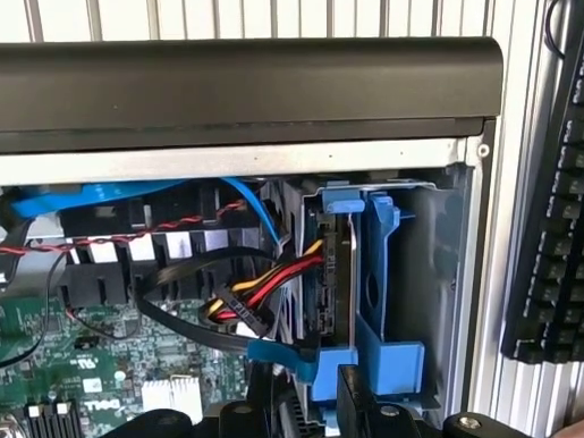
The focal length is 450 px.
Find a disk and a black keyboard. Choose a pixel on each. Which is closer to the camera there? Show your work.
Disk: pixel (338, 283), depth ≈ 20.3 cm
Black keyboard: pixel (578, 180), depth ≈ 32.8 cm
Comparison: 20.3 < 32.8
Closer: disk
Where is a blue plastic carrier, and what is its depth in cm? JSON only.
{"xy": [395, 367], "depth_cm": 21.4}
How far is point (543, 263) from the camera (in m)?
0.354
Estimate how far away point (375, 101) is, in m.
0.165
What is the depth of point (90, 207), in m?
0.235
